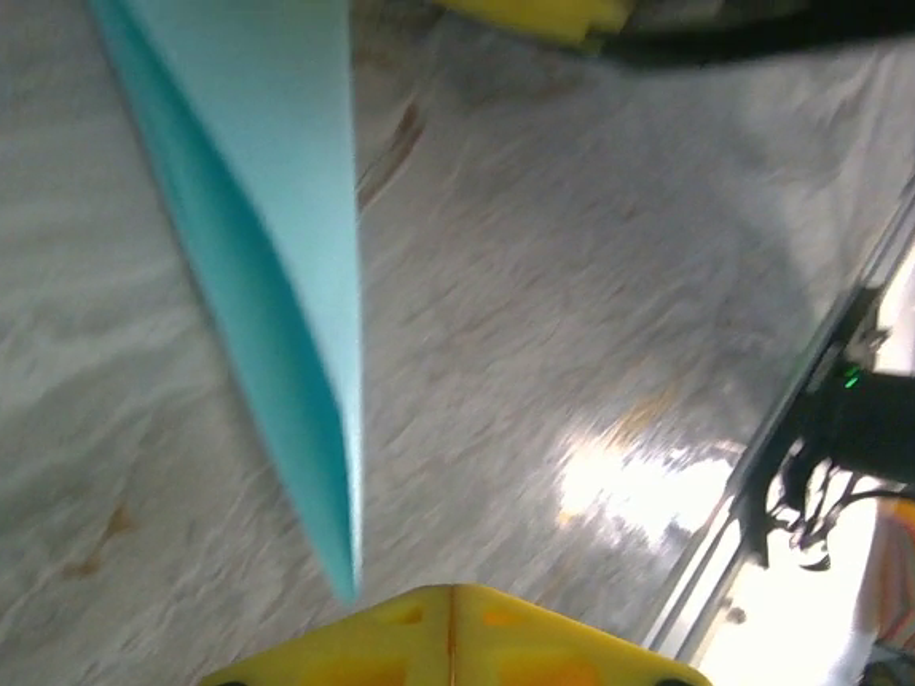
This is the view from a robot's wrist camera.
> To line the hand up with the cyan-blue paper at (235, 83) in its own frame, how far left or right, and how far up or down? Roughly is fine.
It's 3 cm left and 7 cm up in the gripper's frame.
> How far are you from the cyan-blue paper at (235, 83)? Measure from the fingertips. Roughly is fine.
It measures 9 cm.
